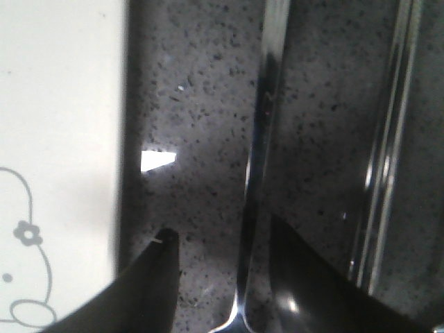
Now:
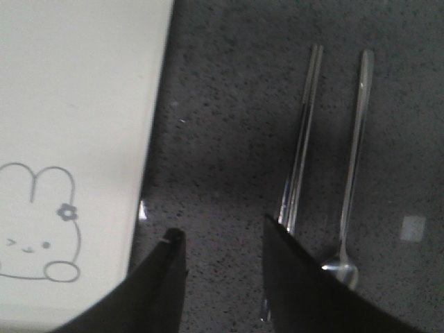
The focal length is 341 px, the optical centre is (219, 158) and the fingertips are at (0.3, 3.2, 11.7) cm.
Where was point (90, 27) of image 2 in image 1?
out of view
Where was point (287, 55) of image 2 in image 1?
out of view
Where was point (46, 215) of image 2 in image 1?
[0, 237]
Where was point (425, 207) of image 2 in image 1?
out of view
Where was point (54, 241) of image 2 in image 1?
[17, 272]
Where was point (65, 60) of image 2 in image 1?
out of view
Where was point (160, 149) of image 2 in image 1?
[150, 137]
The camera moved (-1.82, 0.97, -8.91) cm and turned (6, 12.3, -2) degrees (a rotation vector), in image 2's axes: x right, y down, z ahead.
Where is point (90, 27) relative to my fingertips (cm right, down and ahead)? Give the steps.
In image 1: out of view, so can't triangulate
Estimated depth: about 20.3 cm
Right of the camera = (x - centre x) * depth / focal length = (90 - 219) * 20.3 / 341 = -7.7 cm
Down from the camera = (y - centre y) * depth / focal length = (27 - 158) * 20.3 / 341 = -7.8 cm
From the fingertips = (right, down, depth) - fingertips = (-7.7, -7.8, 20.3) - (0.3, 3.2, 11.7) = (-8.0, -11.0, 8.6) cm
Would closing now pinch that exact spot? no
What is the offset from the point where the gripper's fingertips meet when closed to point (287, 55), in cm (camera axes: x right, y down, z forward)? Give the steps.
In image 1: out of view, so can't triangulate
Estimated depth: about 22.3 cm
Right of the camera = (x - centre x) * depth / focal length = (287 - 219) * 22.3 / 341 = 4.4 cm
Down from the camera = (y - centre y) * depth / focal length = (55 - 158) * 22.3 / 341 = -6.7 cm
From the fingertips = (right, down, depth) - fingertips = (4.4, -6.7, 22.3) - (0.3, 3.2, 11.7) = (4.1, -9.9, 10.6) cm
Would closing now pinch that exact spot? no
